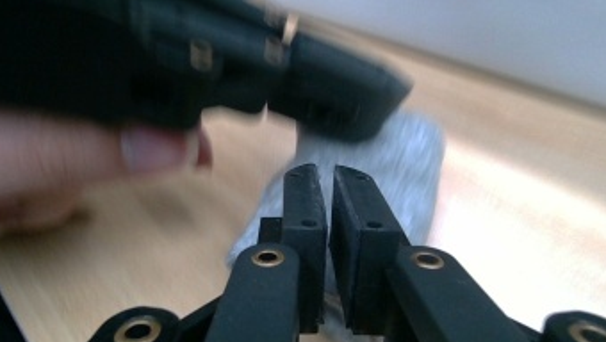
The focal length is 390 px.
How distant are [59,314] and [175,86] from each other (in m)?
0.108

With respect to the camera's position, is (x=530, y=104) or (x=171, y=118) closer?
(x=171, y=118)

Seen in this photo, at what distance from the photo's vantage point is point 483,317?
5.3 cm

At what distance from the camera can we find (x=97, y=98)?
0.270 ft

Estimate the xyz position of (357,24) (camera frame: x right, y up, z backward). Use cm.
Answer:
(3.0, 8.1, -21.7)

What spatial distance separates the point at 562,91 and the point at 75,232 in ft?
0.705

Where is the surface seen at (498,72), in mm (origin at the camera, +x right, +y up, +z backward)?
(89, 45, -181)

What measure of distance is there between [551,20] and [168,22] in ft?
0.467

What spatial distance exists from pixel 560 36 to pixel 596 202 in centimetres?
6.4

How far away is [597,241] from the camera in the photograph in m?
0.130

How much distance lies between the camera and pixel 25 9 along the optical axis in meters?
0.069

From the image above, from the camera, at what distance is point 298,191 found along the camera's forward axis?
8.4cm

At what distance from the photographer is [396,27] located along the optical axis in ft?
0.660

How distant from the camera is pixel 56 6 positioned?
70 mm

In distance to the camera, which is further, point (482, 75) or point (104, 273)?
point (482, 75)

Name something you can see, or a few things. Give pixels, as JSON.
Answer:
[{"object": "small cloth", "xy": [378, 173]}]

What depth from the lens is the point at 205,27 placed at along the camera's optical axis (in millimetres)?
90

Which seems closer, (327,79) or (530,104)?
(327,79)
